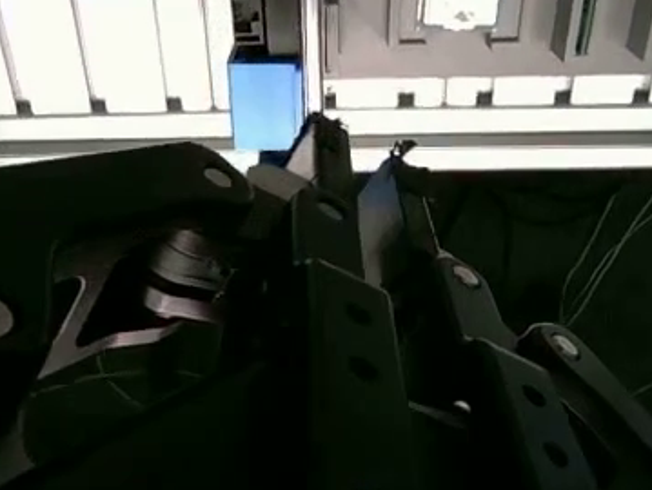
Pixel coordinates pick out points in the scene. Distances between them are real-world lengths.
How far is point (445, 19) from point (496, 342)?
0.240 meters

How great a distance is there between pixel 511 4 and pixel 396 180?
0.211 meters

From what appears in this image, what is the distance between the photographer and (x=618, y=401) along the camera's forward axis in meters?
0.112

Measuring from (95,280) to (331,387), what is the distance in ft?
0.124

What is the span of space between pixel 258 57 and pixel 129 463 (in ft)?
0.482

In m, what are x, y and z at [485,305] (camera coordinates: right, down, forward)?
(0.027, 0.010, 0.122)

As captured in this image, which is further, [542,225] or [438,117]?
[542,225]

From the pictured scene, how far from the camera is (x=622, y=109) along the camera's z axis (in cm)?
36.7

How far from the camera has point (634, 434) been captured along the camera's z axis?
0.106 m

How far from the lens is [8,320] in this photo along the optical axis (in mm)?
70

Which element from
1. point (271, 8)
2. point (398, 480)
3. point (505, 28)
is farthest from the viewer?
point (505, 28)

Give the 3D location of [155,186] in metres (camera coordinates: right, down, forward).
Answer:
(-0.024, -0.008, 0.101)

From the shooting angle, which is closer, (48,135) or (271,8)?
(271,8)

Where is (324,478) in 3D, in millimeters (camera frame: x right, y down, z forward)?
(0, 22, 67)

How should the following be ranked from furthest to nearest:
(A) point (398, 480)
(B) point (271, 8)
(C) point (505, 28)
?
(C) point (505, 28)
(B) point (271, 8)
(A) point (398, 480)

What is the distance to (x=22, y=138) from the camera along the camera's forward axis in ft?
1.229

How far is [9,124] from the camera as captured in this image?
369mm

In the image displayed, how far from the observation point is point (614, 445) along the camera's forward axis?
107mm

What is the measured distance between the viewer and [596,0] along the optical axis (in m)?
0.308

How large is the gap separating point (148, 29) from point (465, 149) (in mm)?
172

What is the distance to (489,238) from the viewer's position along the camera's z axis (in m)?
1.355

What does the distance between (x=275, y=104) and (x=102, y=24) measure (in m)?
0.184

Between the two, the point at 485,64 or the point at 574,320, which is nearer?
the point at 485,64
